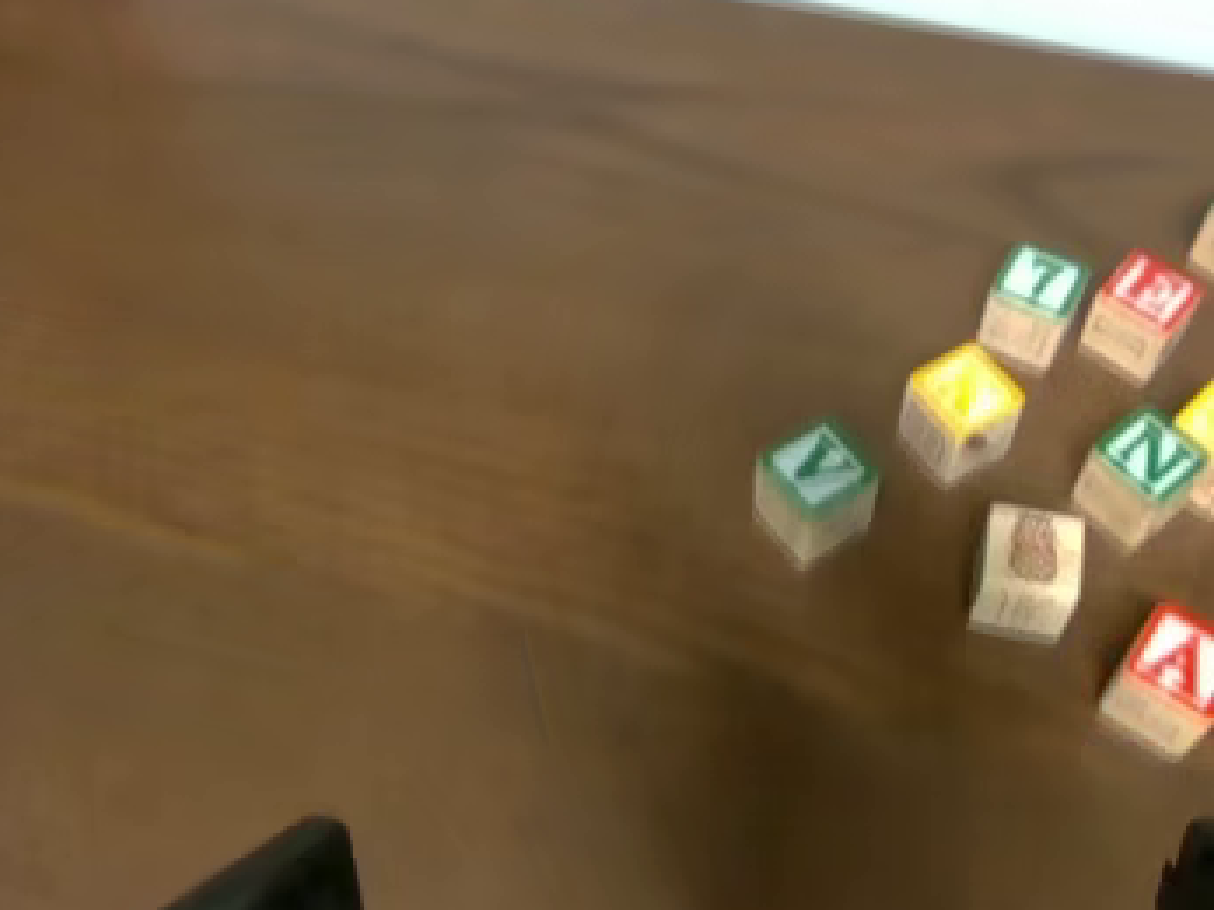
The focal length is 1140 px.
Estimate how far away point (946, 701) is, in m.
0.362
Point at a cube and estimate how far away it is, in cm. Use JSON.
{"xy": [1170, 691], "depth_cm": 33.2}
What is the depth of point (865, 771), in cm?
35.0
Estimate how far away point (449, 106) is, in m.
0.516
